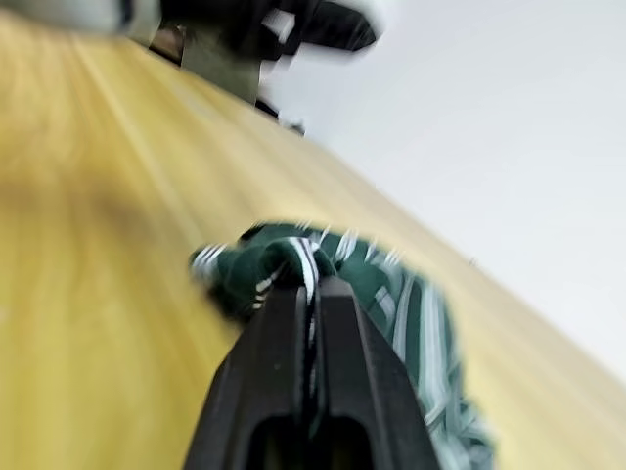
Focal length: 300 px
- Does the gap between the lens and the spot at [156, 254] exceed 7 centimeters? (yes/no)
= Yes.
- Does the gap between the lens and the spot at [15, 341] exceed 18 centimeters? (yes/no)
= No.
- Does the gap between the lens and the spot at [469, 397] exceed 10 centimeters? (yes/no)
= Yes.
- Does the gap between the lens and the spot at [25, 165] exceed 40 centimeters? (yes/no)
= No.
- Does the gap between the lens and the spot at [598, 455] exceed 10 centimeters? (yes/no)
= Yes.
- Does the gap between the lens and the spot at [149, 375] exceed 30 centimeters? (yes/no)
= No.
